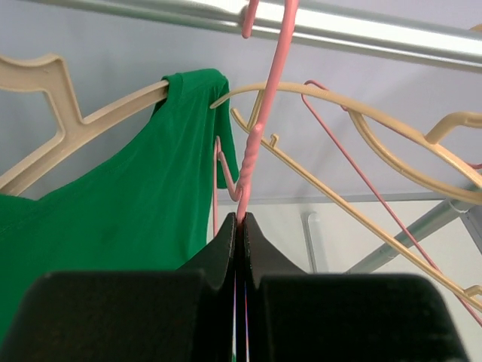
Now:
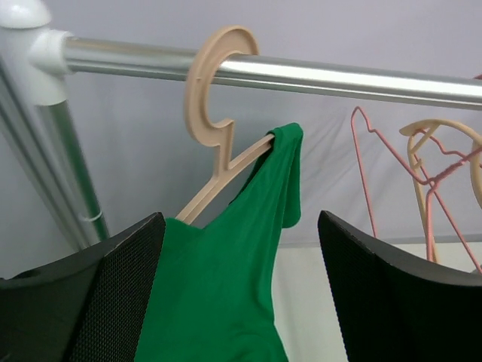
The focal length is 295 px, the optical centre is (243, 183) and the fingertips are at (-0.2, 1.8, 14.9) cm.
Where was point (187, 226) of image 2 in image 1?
[9, 197]
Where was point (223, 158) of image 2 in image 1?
[68, 109]
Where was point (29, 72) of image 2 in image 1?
out of view
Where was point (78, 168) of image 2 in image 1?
out of view
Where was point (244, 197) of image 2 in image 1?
[129, 155]
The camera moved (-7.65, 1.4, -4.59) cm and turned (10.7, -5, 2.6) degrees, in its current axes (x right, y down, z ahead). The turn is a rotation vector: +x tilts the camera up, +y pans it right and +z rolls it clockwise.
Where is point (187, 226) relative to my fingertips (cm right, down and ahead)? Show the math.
Match in image 1: (9, 197)
Lens distortion: small
With the camera's turn undone = (9, 197) rotated by (-10.7, 5, -2.6) degrees = (44, 261)
Shift in x = 44 - 187 = -143 px
Pixels from centre = 44 - 243 = -199 px
Depth = (focal length * move right - pixels from centre * move ahead) / shift = (295 * (-7.65) - (-199) * (-4.59)) / (-143) = (-2256.75 - 913.41) / (-143) = -3170.16 / (-143) = 22.2 cm
Right of the camera = (x - centre x) * depth / focal length = (187 - 243) * 22.2 / 295 = -4.2 cm
Down from the camera = (y - centre y) * depth / focal length = (226 - 183) * 22.2 / 295 = 3.2 cm
Offset = (right, down, depth) - fingertips = (-4.2, 3.2, 22.2) - (-0.2, 1.8, 14.9) = (-4.0, 1.4, 7.3) cm
If I closed now, would that point be between the fingertips? no
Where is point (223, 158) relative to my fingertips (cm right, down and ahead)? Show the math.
Match in image 1: (68, 109)
Lens distortion: small
With the camera's turn undone = (68, 109) rotated by (-10.7, 5, -2.6) degrees = (103, 174)
Shift in x = 103 - 223 = -120 px
Pixels from centre = 103 - 243 = -140 px
Depth = (focal length * move right - pixels from centre * move ahead) / shift = (295 * (-7.65) - (-140) * (-4.59)) / (-120) = (-2256.75 - 642.6) / (-120) = -2899.35 / (-120) = 24.2 cm
Right of the camera = (x - centre x) * depth / focal length = (223 - 243) * 24.2 / 295 = -1.6 cm
Down from the camera = (y - centre y) * depth / focal length = (158 - 183) * 24.2 / 295 = -2.1 cm
Offset = (right, down, depth) - fingertips = (-1.6, -2.1, 24.2) - (-0.2, 1.8, 14.9) = (-1.4, -3.9, 9.3) cm
If I closed now, would that point be between the fingertips? no
